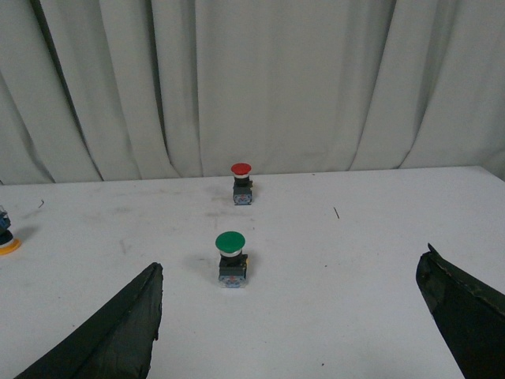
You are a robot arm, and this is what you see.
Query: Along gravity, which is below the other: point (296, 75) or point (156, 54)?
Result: point (296, 75)
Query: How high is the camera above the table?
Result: roughly 33.7 cm
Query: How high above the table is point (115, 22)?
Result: roughly 31.8 cm
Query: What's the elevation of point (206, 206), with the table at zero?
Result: roughly 0.0 cm
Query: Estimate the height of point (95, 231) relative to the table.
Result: roughly 0.0 cm
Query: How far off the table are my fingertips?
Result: roughly 26.5 cm
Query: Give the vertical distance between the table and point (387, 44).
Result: roughly 27.0 cm
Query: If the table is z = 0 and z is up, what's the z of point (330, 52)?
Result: roughly 25.9 cm
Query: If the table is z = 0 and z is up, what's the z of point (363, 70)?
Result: roughly 22.4 cm
